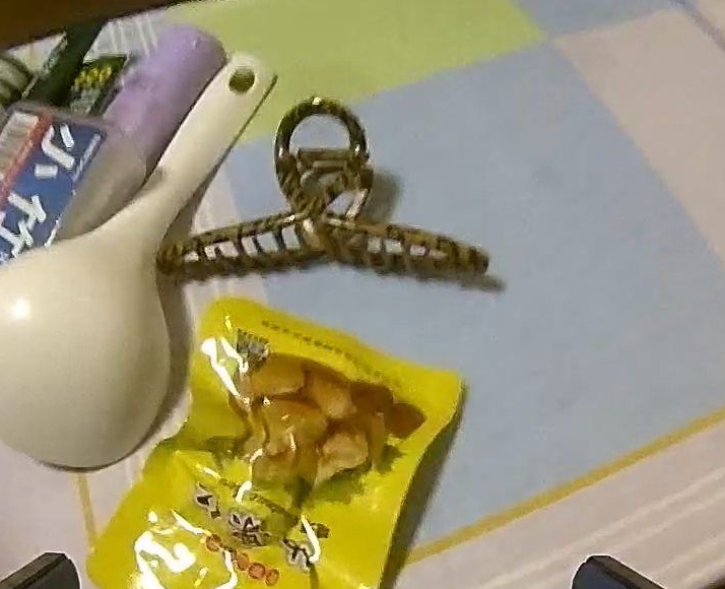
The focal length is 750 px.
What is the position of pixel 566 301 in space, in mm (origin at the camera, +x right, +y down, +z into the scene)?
(63, 1, 232)

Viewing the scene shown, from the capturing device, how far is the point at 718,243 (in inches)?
9.26

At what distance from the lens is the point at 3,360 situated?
0.21m

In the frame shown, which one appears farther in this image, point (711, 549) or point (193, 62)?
point (193, 62)

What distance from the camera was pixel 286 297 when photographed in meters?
0.24

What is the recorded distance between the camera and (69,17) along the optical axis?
1.110 ft

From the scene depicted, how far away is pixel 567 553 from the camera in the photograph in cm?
19.2

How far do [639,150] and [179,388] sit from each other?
0.18 metres

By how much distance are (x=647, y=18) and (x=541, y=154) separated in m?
0.10

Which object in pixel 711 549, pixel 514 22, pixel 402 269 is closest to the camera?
pixel 711 549

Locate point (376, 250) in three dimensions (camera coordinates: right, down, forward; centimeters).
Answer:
(0.4, -1.4, 24.2)

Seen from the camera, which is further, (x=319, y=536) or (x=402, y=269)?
(x=402, y=269)

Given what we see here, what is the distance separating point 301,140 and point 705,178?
14.8 centimetres

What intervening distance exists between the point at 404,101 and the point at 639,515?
173mm

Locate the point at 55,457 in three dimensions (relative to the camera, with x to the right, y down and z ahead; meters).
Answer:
(-0.096, 0.049, 0.220)

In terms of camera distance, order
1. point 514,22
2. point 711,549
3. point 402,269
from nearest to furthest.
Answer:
point 711,549 → point 402,269 → point 514,22

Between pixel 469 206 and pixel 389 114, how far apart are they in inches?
2.13

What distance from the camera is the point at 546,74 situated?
0.28m

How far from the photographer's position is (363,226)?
237 millimetres

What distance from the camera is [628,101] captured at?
0.896 feet

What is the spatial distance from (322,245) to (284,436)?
70 millimetres

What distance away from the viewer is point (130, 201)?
26.1cm

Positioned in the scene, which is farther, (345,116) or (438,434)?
(345,116)
